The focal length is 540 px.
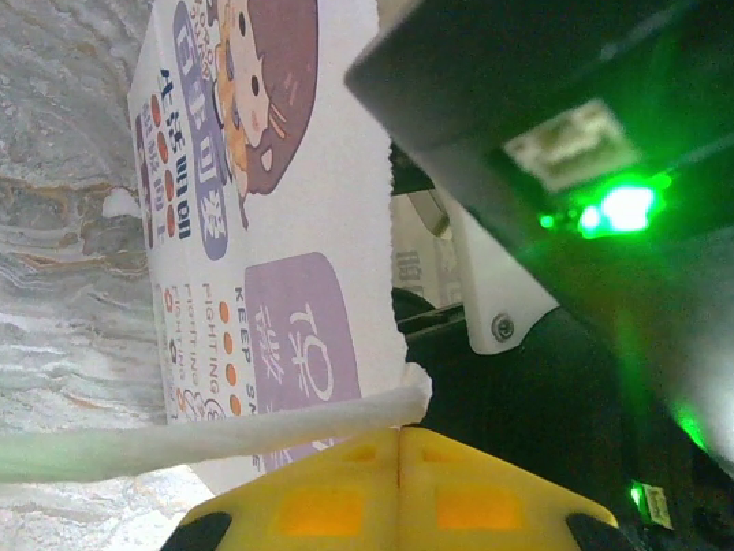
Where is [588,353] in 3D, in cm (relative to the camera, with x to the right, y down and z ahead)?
(4.5, 1.6, 10.8)

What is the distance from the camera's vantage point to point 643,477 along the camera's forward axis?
0.091 meters

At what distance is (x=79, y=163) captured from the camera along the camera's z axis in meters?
0.306

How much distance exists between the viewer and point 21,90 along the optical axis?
29.3 cm

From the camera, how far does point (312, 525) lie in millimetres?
65

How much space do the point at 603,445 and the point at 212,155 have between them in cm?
14.2

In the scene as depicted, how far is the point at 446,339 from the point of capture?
0.415 feet

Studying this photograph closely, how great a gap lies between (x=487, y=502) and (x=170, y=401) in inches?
10.51

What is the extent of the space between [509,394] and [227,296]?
4.00 inches

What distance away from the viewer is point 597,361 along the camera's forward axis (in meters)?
0.105

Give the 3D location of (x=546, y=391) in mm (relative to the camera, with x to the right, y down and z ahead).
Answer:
(38, 25, 114)

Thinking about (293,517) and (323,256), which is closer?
(293,517)

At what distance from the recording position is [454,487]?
7.1cm

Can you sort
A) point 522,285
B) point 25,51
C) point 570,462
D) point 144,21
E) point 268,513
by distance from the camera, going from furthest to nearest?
point 144,21 → point 25,51 → point 522,285 → point 570,462 → point 268,513

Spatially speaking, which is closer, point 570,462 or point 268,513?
point 268,513

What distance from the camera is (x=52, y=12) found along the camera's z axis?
0.994ft

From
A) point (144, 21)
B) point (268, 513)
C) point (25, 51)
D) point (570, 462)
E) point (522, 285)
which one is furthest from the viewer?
point (144, 21)

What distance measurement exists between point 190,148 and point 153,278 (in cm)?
12.5

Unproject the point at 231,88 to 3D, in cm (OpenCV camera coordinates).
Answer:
(-3.9, -5.4, 15.3)

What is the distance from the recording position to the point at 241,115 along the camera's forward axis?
5.85 inches

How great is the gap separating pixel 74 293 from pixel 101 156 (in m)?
0.080

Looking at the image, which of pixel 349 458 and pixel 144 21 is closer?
pixel 349 458

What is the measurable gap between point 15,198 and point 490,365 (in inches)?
10.93
